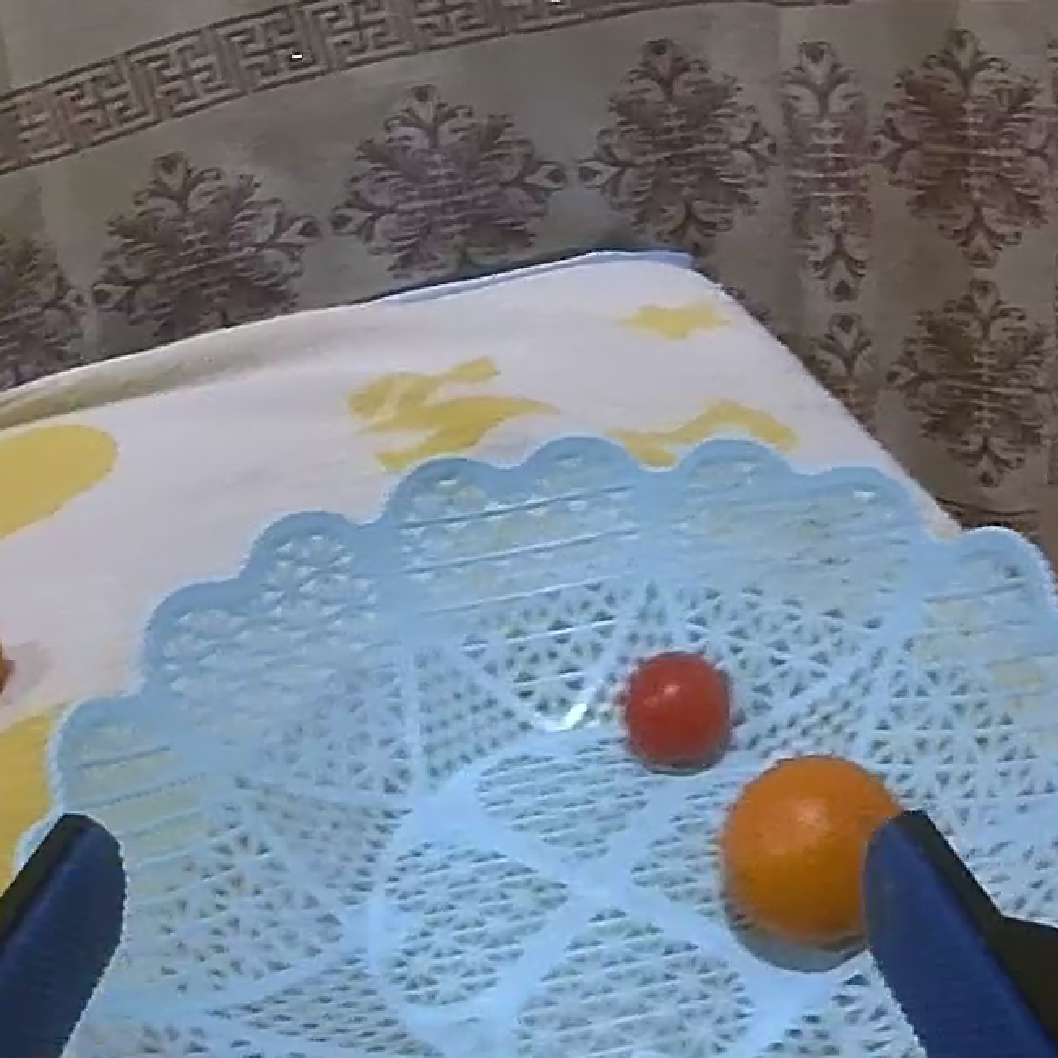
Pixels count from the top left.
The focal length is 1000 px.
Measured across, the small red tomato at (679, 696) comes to 26 millimeters.
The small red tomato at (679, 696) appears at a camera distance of 230 millimeters.
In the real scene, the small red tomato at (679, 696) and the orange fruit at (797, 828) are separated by 58 millimeters, point to point.
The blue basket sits 190 millimeters from the camera.
